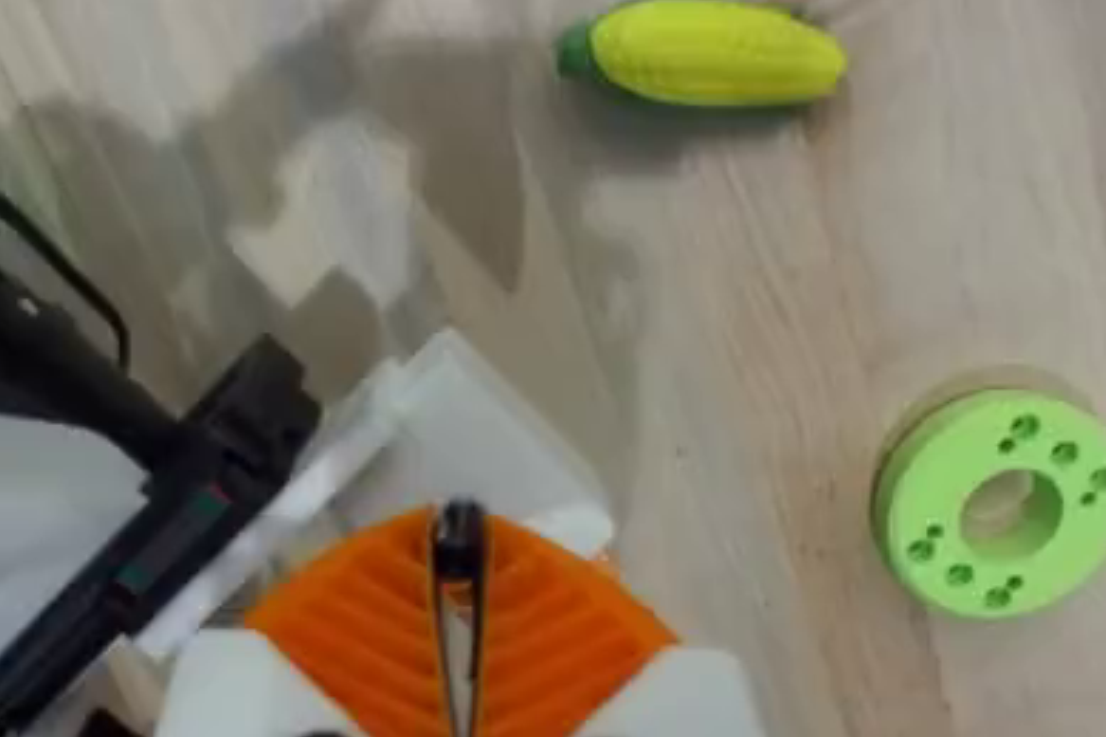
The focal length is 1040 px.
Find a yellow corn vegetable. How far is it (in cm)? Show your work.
Position in the image: (683, 49)
Edges: (561, 42), (845, 62)
Size in pixels = √((845 − 561)² + (62 − 42)²) = 285 px
True size ≈ 9.1 cm
Distance from the camera = focal length × true size / size in pixels = 1040 × 9.1 / 285 = 33.2 cm
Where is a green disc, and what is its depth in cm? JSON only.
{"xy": [1005, 476], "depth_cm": 39.9}
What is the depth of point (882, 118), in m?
0.358
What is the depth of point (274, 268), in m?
0.379
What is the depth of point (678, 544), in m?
0.414
